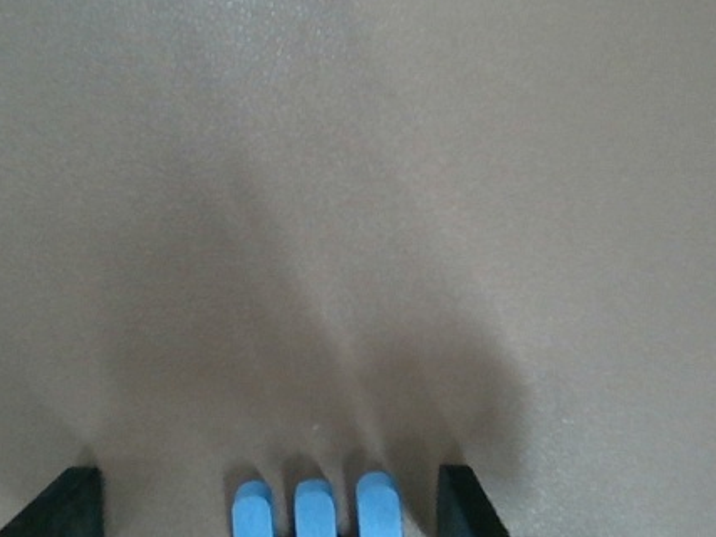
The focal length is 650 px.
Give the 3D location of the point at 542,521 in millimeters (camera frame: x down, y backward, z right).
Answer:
(57, -150, 41)

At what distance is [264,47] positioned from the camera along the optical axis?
134 mm

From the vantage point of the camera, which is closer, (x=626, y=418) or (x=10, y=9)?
(x=10, y=9)

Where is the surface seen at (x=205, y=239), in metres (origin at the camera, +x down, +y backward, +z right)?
(-0.006, -0.137, -0.033)

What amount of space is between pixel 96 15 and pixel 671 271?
0.442ft

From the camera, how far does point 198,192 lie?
0.445 feet

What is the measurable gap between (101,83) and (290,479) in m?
0.095

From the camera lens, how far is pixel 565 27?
0.139 meters

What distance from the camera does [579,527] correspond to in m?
0.151

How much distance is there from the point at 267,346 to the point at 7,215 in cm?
6.2

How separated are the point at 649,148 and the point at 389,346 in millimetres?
70

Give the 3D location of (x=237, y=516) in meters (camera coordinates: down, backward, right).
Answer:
(0.053, -0.138, -0.026)

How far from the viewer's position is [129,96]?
133 mm

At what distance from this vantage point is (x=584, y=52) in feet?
0.460

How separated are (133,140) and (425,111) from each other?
6.2 cm

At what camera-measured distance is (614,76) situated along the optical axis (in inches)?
5.57

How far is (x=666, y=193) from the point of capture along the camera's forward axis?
0.145 metres

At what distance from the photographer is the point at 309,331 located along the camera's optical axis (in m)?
0.141

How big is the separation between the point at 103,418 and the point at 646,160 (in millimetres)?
130
